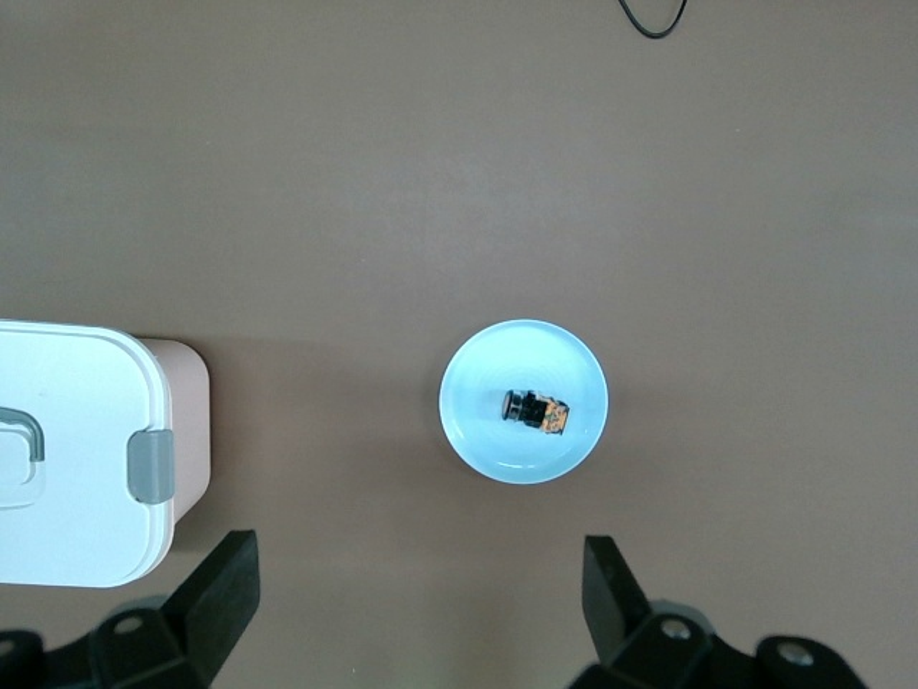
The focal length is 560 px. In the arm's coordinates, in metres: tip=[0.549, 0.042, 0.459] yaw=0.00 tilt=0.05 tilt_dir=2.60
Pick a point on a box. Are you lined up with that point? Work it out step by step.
Box: at (103, 408)
Going straight down, the gripper lands at: (466, 363)
Gap right in the picture ≈ -0.310 m
Gap up in the picture ≈ -0.019 m
Picture right, in the arm's axes = (cos(yaw), sin(yaw)) = (cos(0.00), sin(0.00)) = (1.000, 0.000)
Picture up, in the arm's axes = (-sin(yaw), cos(yaw)) = (0.000, 1.000)
Move = gap right · picture right + gap up · picture up = -0.310 · (1.000, 0.000) + (-0.019) · (0.000, 1.000) = (-0.310, -0.019) m
Goal = tip + move = (0.549, 0.042) + (-0.310, -0.019) = (0.239, 0.023) m
Length of the move = √((-0.310)² + (-0.019)²) = 0.311 m
Lined up (within 0.02 m)? 0.311 ≥ 0.02, so no
